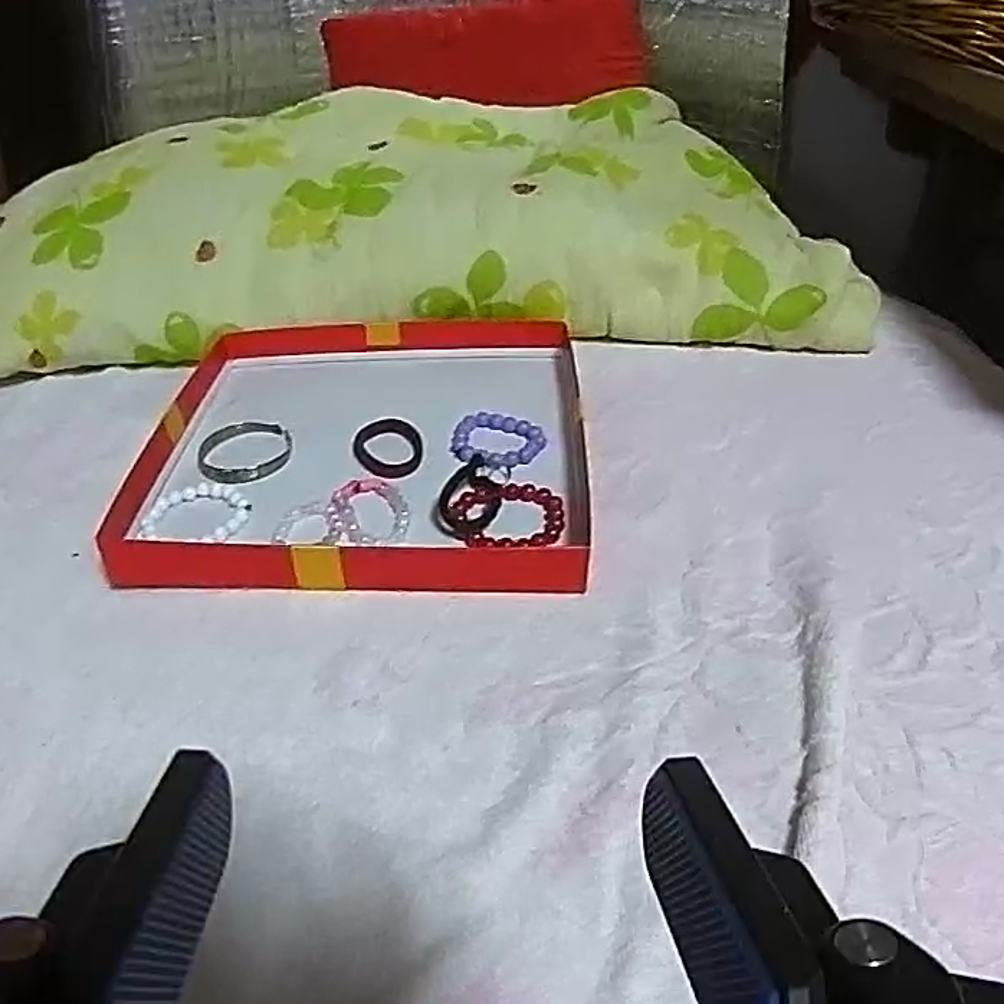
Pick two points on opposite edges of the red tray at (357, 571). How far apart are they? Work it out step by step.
Actual size ≈ 28.7 cm
Edges: (138, 457), (587, 457)
Size in the image = 587 − 138 = 449 px
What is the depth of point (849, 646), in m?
0.42
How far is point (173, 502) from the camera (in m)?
0.53
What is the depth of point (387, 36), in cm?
103.8
